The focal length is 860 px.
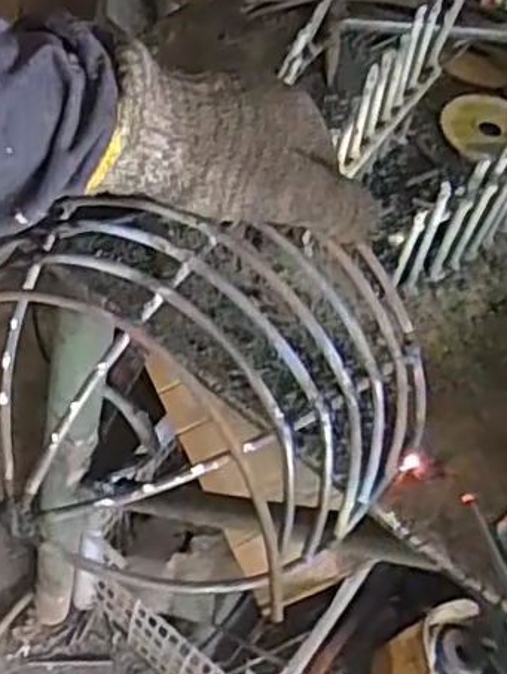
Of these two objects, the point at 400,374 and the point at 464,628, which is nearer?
the point at 400,374

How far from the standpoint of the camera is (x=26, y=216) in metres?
0.352

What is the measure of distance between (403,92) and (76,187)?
0.268 metres

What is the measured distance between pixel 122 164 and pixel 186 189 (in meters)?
0.033

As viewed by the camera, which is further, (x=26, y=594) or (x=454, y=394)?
(x=26, y=594)

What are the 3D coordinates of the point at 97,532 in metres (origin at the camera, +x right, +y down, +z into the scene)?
(-0.191, 0.233, 1.055)

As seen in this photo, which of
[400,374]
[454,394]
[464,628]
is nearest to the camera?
[400,374]

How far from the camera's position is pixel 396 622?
1.199 m

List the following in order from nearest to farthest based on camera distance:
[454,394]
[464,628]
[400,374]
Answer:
[400,374]
[454,394]
[464,628]

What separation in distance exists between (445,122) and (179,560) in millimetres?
728

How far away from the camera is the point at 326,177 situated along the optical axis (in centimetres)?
40.0

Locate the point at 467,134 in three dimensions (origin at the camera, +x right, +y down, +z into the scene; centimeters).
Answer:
(15.2, -14.8, 62.8)

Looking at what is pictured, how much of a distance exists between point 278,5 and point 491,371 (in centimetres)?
33.3

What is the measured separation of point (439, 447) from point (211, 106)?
22.1 centimetres

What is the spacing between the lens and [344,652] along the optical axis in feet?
3.871

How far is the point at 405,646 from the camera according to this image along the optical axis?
1.102 meters

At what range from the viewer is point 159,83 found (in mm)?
362

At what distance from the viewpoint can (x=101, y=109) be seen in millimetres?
330

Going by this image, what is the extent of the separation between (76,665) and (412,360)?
0.950 meters

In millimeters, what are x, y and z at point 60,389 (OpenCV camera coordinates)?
(-165, 44, 721)

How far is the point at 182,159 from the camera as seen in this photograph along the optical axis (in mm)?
367

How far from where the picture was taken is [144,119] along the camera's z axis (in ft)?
1.151
